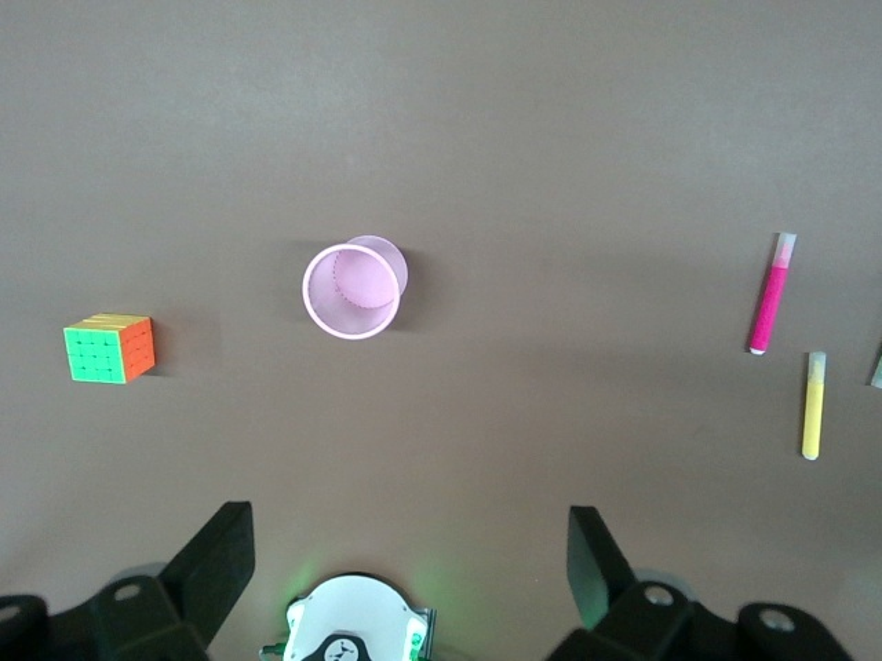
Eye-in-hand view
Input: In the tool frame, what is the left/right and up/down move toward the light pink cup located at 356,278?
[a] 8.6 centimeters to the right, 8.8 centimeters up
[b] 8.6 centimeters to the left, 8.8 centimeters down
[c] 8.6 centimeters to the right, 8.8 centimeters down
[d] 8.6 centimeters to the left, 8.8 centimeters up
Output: d
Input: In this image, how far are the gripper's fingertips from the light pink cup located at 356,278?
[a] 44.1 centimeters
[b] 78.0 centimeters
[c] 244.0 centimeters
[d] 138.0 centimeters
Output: a
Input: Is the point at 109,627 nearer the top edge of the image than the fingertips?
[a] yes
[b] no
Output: b
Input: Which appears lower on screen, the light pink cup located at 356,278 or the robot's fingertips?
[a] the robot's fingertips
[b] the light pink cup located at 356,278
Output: a
